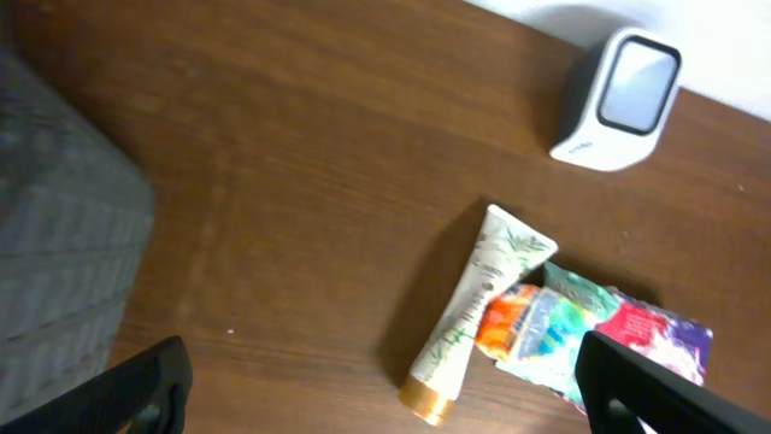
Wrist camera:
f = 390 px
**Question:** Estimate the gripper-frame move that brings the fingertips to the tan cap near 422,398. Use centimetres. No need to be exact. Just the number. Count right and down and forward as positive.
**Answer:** 3, 23, 18

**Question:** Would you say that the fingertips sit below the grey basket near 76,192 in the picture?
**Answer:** Yes

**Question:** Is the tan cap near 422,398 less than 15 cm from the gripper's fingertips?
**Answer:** No

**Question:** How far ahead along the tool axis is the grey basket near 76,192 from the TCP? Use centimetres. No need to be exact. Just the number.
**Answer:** 10

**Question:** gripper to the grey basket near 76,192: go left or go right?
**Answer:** left

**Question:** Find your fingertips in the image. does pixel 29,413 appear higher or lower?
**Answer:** Lower

